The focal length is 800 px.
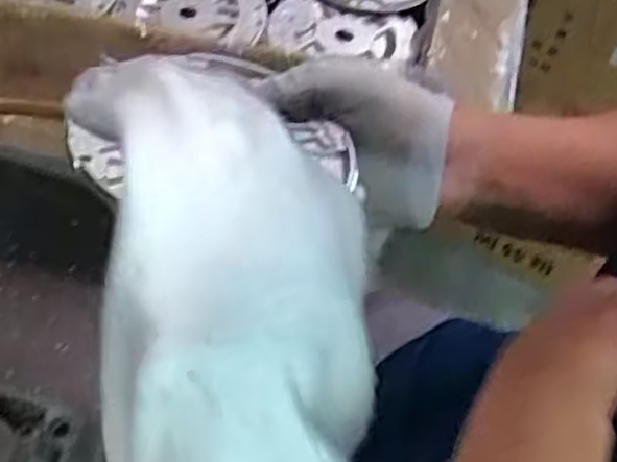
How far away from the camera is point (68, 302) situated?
0.739 meters

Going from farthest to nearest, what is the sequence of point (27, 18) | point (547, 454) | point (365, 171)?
point (27, 18)
point (365, 171)
point (547, 454)

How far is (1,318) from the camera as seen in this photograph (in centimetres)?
71.4

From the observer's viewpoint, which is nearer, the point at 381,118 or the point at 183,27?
the point at 381,118

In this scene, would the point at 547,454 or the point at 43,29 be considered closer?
the point at 547,454

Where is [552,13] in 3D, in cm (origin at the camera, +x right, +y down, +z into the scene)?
(33.1, -29.6, 108.4)

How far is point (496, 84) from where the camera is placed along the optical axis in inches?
27.61

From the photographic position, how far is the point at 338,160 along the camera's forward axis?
1.327ft

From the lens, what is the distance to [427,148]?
16.43 inches

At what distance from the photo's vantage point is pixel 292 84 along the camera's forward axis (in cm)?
40.8

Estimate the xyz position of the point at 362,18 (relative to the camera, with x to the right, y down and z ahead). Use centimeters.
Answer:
(4.8, -18.8, 69.9)

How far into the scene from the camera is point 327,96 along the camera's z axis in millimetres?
409

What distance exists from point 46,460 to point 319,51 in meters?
0.398

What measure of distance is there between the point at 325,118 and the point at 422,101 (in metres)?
0.053

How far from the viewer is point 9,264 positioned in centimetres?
75.0

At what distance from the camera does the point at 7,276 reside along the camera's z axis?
741 mm

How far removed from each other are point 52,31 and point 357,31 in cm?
26.0

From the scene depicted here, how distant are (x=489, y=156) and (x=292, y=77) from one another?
0.115m

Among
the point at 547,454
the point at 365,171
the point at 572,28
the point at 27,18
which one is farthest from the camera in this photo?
the point at 572,28

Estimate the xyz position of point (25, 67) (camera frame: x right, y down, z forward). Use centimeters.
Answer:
(-24.2, -14.0, 67.0)

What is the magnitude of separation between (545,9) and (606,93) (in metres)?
0.150

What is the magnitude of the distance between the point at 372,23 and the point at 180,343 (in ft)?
2.089

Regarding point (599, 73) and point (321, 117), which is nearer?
point (321, 117)
